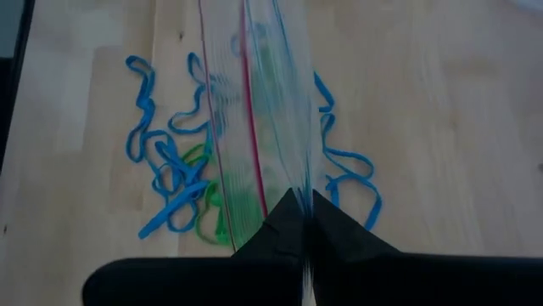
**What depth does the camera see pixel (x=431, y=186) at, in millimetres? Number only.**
225

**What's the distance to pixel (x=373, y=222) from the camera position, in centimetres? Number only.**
22.8

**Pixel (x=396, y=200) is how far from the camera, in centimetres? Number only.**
22.9

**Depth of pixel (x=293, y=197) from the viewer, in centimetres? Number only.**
9.3

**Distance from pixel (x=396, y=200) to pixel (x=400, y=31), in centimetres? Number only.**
16.1

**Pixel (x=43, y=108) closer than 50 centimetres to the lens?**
Yes

